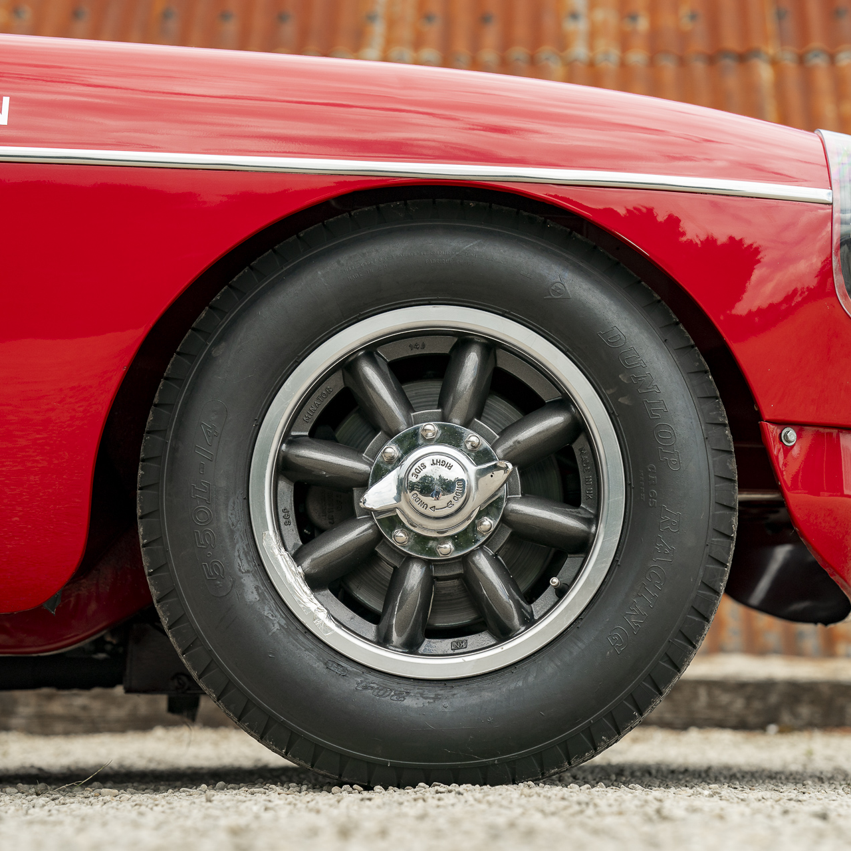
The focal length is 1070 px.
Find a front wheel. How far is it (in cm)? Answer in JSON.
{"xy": [439, 498], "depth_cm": 108.3}
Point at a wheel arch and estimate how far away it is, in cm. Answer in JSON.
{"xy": [269, 235], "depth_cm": 114.9}
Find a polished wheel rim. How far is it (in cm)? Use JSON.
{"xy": [438, 492], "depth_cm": 108.3}
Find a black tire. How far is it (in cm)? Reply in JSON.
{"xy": [510, 697], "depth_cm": 107.1}
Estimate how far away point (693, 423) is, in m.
1.097
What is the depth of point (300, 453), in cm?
111.2
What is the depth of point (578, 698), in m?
1.072
